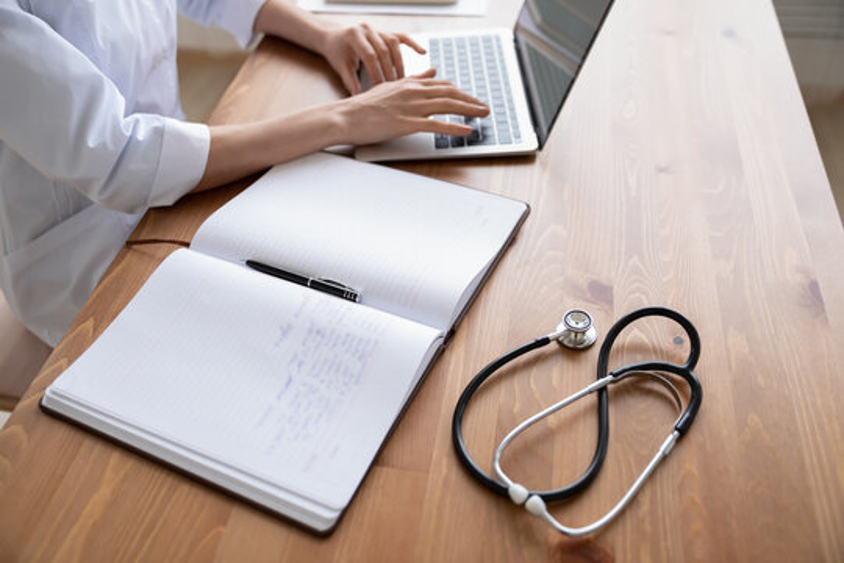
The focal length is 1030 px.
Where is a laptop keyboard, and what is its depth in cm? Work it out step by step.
Pixel: (482, 85)
Edge pixels: (461, 38), (493, 144)
Apparent span = √((493 - 461)² + (144 - 38)²) = 111 px
Physical span ≈ 15.0 cm
Distance = focal length × physical span / apparent span = 1030 × 15.0 / 111 = 139.2 cm
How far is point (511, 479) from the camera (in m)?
0.941
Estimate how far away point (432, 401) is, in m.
0.996
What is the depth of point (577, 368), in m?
1.026
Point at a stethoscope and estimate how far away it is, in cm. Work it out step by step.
Pixel: (586, 338)
Edge pixels: (486, 485), (693, 329)
Apparent span = √((693 - 486)² + (485 - 329)²) = 259 px
Physical span ≈ 25.7 cm
Distance = focal length × physical span / apparent span = 1030 × 25.7 / 259 = 102.2 cm
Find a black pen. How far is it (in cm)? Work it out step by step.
Pixel: (308, 282)
Edge pixels: (246, 263), (360, 297)
Apparent span = √((360 - 246)² + (297 - 263)²) = 119 px
Physical span ≈ 12.3 cm
Distance = focal length × physical span / apparent span = 1030 × 12.3 / 119 = 106.5 cm
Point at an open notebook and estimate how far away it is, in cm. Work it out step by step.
Pixel: (282, 338)
Edge pixels: (122, 441), (502, 197)
Apparent span = √((502 - 122)² + (441 - 197)²) = 452 px
Physical span ≈ 44.6 cm
Distance = focal length × physical span / apparent span = 1030 × 44.6 / 452 = 101.6 cm
